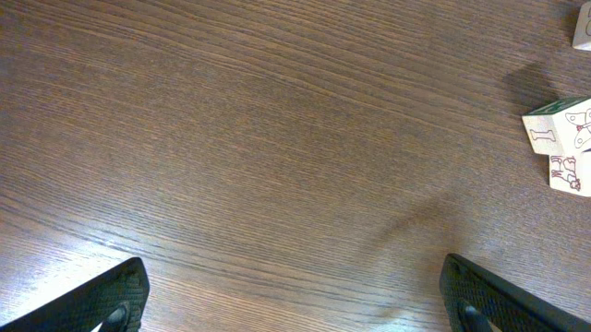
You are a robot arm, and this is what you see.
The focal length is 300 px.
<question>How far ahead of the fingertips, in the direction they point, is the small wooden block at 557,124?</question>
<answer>In the pointing direction, the distance still to close between the jaws and the small wooden block at 557,124 is 4.6 in.</answer>
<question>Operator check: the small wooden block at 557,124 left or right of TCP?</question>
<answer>Horizontally, the small wooden block at 557,124 is offset from the gripper to the right.</answer>
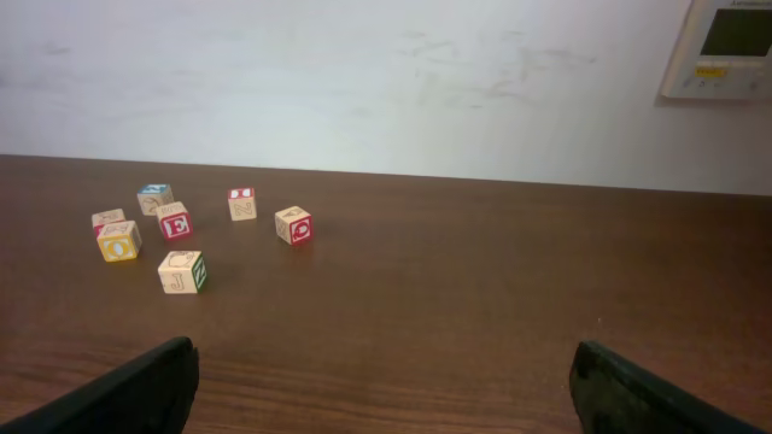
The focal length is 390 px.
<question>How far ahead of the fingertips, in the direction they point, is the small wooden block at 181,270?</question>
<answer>In the pointing direction, the distance still to close between the jaws and the small wooden block at 181,270 is 9.0 in.</answer>
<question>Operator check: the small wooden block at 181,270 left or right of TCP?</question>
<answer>Horizontally, the small wooden block at 181,270 is offset from the gripper to the left.</answer>
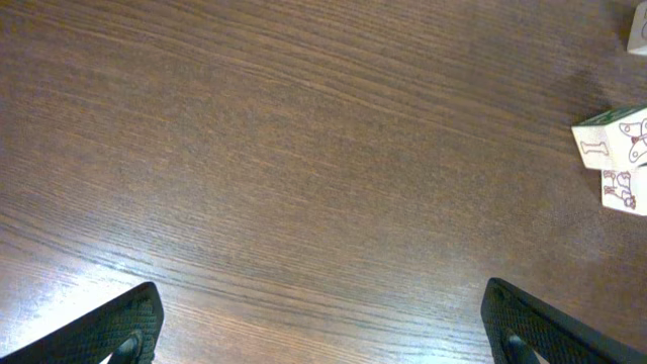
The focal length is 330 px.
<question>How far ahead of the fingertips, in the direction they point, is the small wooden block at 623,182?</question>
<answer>In the pointing direction, the distance still to close between the jaws and the small wooden block at 623,182 is 4.5 in.</answer>
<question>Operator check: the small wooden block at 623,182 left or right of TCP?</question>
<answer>Horizontally, the small wooden block at 623,182 is offset from the gripper to the right.</answer>
